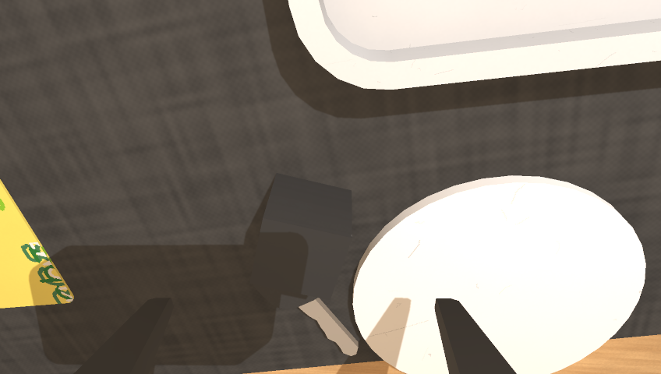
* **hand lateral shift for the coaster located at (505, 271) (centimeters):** right: 6.4
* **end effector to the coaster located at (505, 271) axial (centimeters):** 1.9
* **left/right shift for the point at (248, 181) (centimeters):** left: 1.7
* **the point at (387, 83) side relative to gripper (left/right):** right
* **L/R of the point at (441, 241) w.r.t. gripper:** right
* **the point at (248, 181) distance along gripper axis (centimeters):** 2.5
